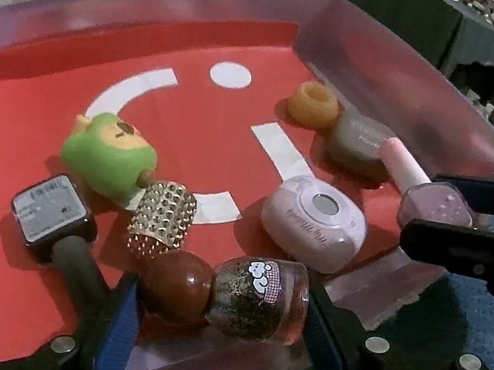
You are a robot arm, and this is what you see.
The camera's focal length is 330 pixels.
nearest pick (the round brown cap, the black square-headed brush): The round brown cap
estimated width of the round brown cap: 0.9 inches
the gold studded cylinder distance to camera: 5.2 inches
